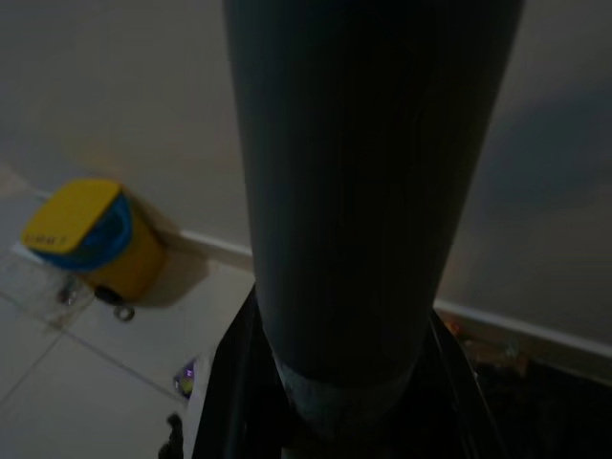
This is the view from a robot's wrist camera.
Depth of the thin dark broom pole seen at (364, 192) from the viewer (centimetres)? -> 4.7
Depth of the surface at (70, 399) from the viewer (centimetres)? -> 86.7
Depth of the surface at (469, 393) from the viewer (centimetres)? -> 6.4
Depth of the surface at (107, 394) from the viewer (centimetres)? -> 85.0
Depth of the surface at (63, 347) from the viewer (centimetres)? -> 96.8
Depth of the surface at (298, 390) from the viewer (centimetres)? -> 6.2
